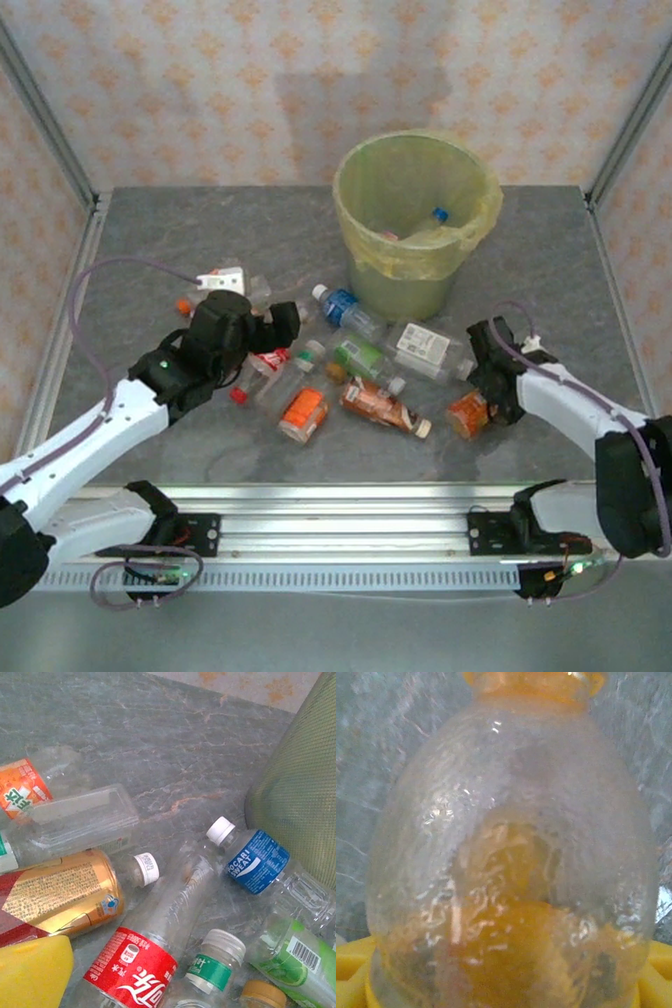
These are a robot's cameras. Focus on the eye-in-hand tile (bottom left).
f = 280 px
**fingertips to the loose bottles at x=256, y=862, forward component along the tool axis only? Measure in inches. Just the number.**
7.1

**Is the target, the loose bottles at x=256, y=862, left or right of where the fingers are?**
right

